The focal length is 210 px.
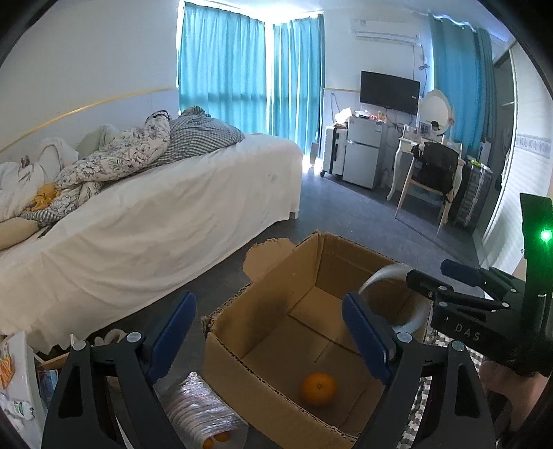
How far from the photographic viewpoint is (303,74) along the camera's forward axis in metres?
2.409

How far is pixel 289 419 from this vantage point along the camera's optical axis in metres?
0.149

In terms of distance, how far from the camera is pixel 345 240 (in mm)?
370

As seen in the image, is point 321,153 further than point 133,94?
Yes

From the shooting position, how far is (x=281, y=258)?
327 mm

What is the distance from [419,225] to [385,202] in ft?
1.525

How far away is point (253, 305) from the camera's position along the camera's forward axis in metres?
0.293

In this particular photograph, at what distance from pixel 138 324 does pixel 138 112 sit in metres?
1.980

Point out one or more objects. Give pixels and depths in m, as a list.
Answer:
- roll [397, 301]: 0.321 m
- chair [432, 179]: 1.277 m
- white bed [155, 214]: 0.754 m
- foil pack [200, 414]: 0.477 m
- open cardboard box [242, 331]: 0.291 m
- orange [319, 388]: 0.239 m

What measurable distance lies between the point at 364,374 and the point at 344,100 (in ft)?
9.506

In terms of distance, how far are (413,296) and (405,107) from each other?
97.67 inches

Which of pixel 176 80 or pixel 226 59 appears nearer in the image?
pixel 176 80

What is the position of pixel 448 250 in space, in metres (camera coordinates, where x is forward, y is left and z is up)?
(1.283, -1.493, -0.116)

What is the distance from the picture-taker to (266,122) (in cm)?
312.7

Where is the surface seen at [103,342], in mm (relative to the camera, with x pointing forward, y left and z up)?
(589, 665, -429)

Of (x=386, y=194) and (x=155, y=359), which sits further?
(x=386, y=194)

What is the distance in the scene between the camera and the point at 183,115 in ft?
4.260

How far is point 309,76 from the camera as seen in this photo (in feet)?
7.766
